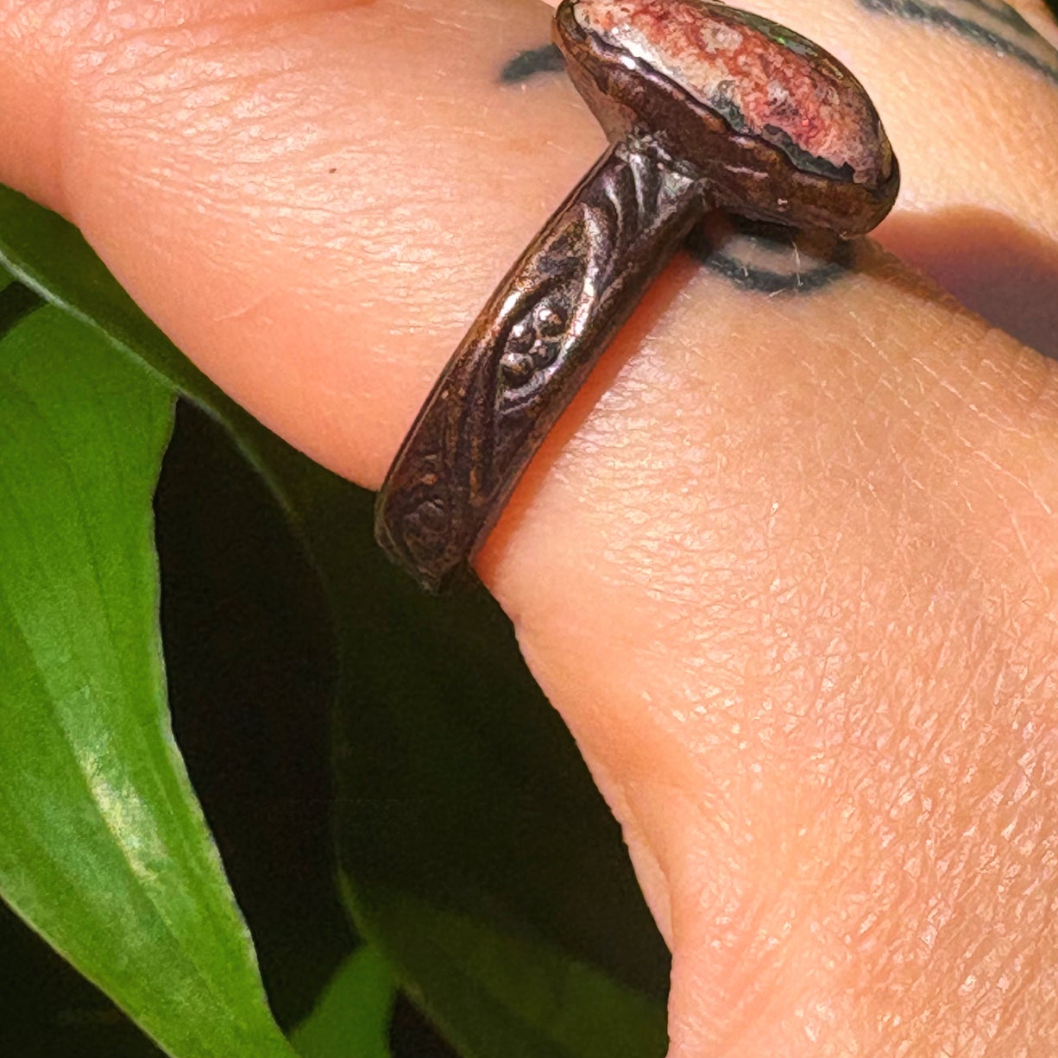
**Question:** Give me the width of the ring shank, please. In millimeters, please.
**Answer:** 5 millimetres

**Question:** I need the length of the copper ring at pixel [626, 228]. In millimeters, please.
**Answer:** 27 millimetres

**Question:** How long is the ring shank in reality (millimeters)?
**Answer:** 20 millimetres

